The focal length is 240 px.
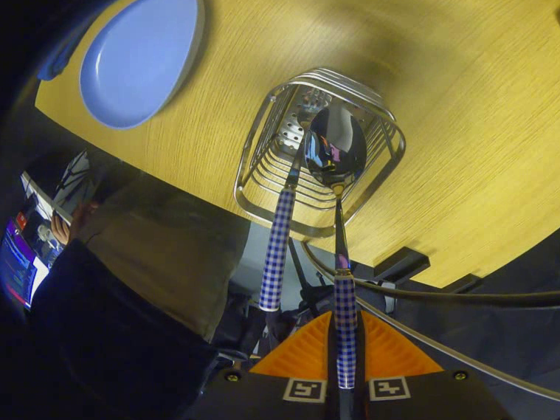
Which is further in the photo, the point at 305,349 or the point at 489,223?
the point at 489,223

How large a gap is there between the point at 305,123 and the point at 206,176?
14.2cm

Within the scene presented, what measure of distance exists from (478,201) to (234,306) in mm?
1413

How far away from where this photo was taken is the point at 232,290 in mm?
1568

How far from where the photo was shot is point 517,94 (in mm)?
111

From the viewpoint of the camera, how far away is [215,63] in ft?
0.580

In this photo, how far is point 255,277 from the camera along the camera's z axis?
149.5 centimetres

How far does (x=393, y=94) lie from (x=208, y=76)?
16.8 cm

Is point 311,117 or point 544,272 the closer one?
point 311,117

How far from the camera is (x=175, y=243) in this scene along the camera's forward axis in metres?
0.407

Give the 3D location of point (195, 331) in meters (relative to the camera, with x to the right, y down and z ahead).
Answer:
(-0.147, 0.208, 0.321)

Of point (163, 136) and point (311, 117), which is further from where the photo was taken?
point (163, 136)

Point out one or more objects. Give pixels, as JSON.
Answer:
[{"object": "wire cutlery holder", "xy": [291, 132]}]

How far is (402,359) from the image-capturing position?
7.2cm

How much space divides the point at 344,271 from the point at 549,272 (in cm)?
67.2

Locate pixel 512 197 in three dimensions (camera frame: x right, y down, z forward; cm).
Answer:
(27.1, -2.2, 18.9)

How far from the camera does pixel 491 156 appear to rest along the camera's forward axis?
0.168m

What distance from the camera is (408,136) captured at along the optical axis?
7.31 inches
